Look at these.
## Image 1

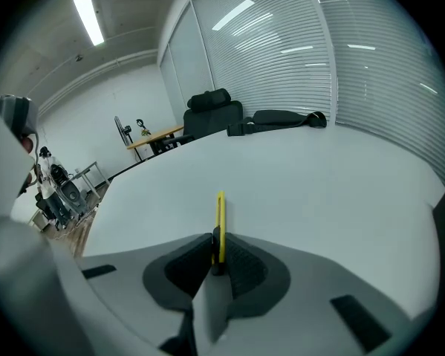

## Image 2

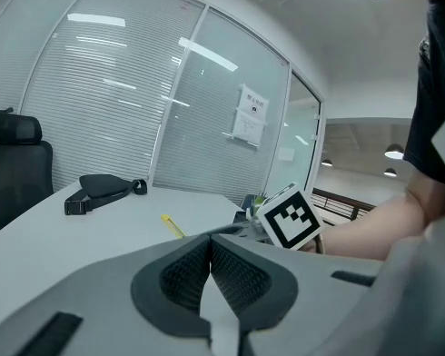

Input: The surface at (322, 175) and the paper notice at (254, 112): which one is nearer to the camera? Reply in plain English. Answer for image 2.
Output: Comparing the surface at (322, 175) with the paper notice at (254, 112), the nearer to the camera is the paper notice at (254, 112).
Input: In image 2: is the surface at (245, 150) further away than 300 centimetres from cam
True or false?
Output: false
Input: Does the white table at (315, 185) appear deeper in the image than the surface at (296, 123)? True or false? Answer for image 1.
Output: false
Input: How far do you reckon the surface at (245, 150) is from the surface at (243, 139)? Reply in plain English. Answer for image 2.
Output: The 3D distance between the surface at (245, 150) and the surface at (243, 139) comes to 9.7 centimetres.
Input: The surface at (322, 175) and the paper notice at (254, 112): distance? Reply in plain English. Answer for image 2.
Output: The segment joining the surface at (322, 175) and the paper notice at (254, 112) has a length of 579.7 centimetres.
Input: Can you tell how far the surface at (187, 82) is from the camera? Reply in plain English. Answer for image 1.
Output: Seen from the camera, the surface at (187, 82) lies at a depth of 135.1 centimetres.
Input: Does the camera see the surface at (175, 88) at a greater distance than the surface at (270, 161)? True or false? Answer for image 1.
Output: true
